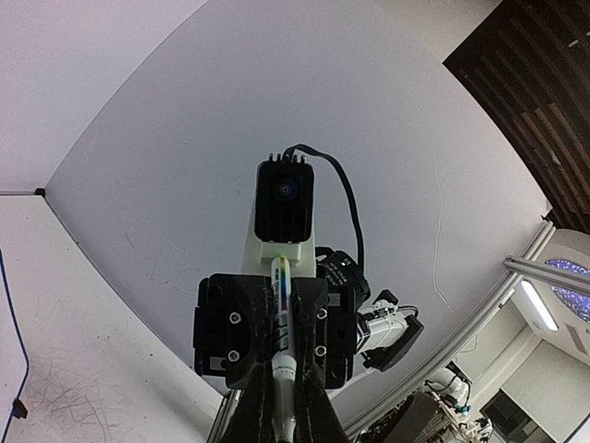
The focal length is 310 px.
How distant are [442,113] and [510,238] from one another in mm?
362

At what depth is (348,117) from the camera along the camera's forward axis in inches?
26.62

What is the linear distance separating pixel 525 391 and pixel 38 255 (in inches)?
205.93

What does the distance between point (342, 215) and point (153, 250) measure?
0.447 meters

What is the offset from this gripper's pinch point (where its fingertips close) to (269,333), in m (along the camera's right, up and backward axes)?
(-0.007, 0.009, -0.016)

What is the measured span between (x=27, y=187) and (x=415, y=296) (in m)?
1.023

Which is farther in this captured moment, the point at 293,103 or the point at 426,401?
the point at 426,401

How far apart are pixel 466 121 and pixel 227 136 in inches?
22.71

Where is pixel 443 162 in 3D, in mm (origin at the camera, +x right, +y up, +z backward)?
(367, 124, -668)

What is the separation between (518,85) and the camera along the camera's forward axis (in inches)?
75.21

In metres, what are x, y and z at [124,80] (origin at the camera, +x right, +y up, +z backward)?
(-0.422, 0.351, -0.693)

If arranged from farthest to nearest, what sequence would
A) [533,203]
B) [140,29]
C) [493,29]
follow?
[493,29]
[533,203]
[140,29]

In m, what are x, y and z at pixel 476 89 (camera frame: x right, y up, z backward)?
(1.682, 1.125, -2.293)

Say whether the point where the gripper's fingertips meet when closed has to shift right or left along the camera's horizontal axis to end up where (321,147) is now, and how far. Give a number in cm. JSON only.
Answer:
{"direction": "right", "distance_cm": 7.5}

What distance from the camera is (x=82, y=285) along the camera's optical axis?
58.2cm

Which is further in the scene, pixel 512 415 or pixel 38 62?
pixel 512 415

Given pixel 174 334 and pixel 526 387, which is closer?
pixel 174 334

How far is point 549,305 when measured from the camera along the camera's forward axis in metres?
2.779

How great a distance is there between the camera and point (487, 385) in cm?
338.9

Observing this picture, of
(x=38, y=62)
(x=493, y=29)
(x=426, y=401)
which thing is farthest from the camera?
(x=493, y=29)

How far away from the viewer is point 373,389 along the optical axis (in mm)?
687

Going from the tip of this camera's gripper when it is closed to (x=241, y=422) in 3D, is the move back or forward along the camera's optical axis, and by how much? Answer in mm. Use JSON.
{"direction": "back", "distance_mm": 34}

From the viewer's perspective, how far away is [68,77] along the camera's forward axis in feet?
1.697

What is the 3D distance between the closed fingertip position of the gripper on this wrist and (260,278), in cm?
8.2

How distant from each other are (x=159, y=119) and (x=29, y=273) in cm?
46.2

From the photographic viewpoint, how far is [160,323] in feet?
2.264

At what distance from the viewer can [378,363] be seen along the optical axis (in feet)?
1.438
